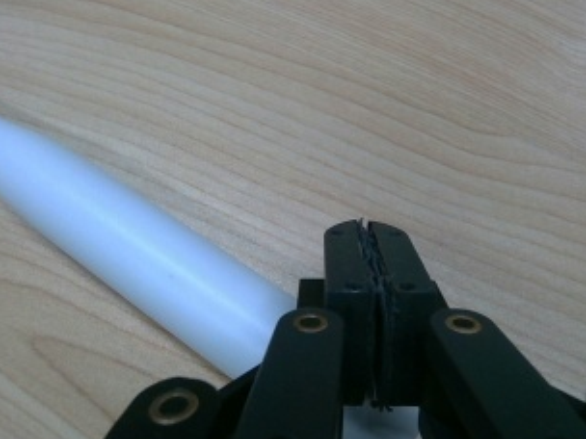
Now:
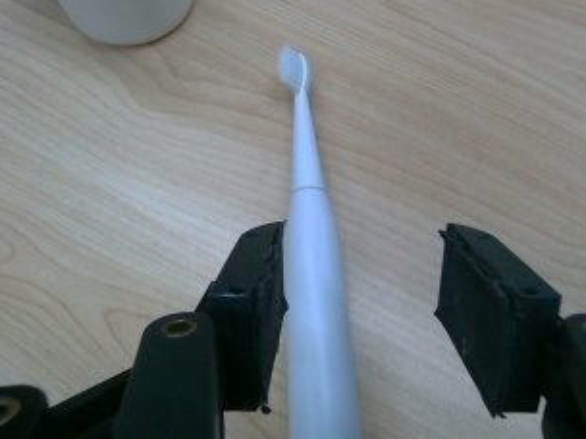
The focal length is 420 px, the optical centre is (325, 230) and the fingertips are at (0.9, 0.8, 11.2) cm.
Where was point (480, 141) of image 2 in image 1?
[376, 24]
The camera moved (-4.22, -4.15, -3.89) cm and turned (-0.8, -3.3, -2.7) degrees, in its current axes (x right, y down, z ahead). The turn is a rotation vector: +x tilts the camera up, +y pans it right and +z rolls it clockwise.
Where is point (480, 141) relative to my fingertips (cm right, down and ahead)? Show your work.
Match in image 1: (376, 24)
Lens distortion: small
Without the rotation = (376, 24) rotated by (0.8, 3.3, 2.7) degrees = (411, 18)
Parallax in y = 18 - 141 = -123 px
Pixels from centre = 18 - 230 = -212 px
Depth = (focal length * move down - pixels from centre * move ahead) / parallax = (420 * (-4.15) - (-212) * (-3.89)) / (-123) = (-1743 - 824.68) / (-123) = -2567.68 / (-123) = 20.9 cm
Right of the camera = (x - centre x) * depth / focal length = (480 - 325) * 20.9 / 420 = 7.7 cm
Down from the camera = (y - centre y) * depth / focal length = (141 - 230) * 20.9 / 420 = -4.4 cm
From the fingertips = (right, down, depth) - fingertips = (7.7, -4.4, 20.9) - (0.9, 0.8, 11.2) = (6.8, -5.2, 9.7) cm
Is that point where the fingertips would close? no
